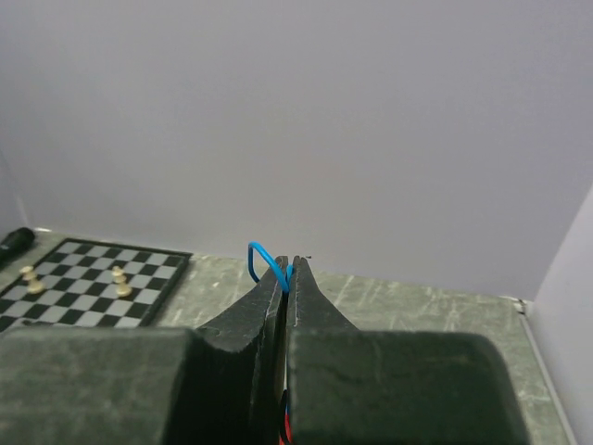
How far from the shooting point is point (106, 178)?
789 millimetres

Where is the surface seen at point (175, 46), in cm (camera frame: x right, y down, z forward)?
(-21.6, -29.4, 61.1)

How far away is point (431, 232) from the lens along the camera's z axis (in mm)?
698

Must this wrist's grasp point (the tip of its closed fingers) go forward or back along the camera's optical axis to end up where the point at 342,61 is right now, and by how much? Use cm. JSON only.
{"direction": "forward", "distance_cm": 42.2}

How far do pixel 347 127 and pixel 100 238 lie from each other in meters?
0.662

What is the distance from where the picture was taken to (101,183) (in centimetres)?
79.8

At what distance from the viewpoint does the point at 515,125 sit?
1.867 feet

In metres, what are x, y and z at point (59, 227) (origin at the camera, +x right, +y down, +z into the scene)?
(-0.607, 0.017, 0.899)

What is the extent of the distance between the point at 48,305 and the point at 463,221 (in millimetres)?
784

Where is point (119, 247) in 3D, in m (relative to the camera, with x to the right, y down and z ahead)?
(-0.413, 0.059, 0.816)

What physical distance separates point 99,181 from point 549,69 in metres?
0.861

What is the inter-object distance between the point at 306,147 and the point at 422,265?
0.336 meters

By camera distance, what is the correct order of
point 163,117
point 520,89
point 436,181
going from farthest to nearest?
point 163,117 → point 436,181 → point 520,89

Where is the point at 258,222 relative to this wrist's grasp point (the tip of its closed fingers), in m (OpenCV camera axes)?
(-0.090, -0.016, 0.618)

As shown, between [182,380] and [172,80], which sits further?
[172,80]

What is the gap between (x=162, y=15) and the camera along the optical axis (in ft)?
1.929

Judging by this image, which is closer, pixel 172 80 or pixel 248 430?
pixel 248 430

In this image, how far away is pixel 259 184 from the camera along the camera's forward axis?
2.359 feet

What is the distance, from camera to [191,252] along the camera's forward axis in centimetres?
80.6

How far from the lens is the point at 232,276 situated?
0.773 m

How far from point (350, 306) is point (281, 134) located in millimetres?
351

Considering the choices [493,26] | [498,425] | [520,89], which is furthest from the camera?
[520,89]

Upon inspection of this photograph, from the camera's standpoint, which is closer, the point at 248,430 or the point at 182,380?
the point at 182,380

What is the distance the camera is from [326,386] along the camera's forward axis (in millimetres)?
31

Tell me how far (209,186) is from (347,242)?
1.000 ft

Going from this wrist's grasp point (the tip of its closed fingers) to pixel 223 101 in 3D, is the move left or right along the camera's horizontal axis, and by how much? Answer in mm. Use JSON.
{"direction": "left", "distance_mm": 136}

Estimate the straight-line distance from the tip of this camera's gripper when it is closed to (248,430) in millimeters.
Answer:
88
